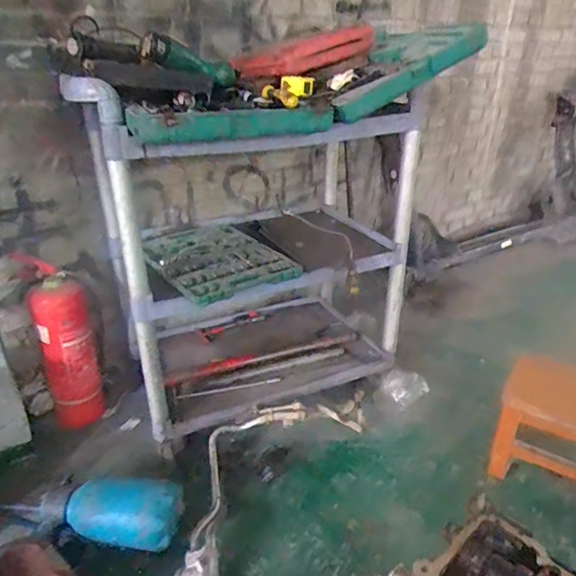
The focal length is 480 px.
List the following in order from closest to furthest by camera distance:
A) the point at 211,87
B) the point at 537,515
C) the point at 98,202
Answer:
the point at 211,87, the point at 537,515, the point at 98,202

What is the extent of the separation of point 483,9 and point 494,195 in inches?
32.25

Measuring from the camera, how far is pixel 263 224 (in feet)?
4.927

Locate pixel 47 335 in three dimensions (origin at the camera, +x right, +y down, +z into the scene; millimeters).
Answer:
(-560, 110, 1120)

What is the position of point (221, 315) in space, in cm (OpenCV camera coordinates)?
(-20.7, 8.6, 149.6)

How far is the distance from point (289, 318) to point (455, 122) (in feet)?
3.612

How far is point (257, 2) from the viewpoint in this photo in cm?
139.7

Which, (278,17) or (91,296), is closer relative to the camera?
(91,296)

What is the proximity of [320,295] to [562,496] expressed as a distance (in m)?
0.875

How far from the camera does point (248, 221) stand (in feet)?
4.873

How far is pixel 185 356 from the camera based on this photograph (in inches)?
54.74

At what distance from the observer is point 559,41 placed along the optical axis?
2.158m

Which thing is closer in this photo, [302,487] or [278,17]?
[302,487]

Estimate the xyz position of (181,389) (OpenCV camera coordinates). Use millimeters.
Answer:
(-268, 255, 1212)

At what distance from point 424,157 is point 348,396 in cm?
109.1

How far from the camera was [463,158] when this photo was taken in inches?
83.38

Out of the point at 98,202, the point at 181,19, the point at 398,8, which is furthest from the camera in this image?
the point at 398,8

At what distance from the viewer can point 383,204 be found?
1.962 metres

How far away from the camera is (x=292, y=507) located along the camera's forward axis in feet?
3.415

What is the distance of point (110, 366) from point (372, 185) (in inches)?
46.71

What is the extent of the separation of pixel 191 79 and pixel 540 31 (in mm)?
1886

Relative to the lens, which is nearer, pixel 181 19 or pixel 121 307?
pixel 121 307

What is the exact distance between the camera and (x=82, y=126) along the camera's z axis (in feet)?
3.425
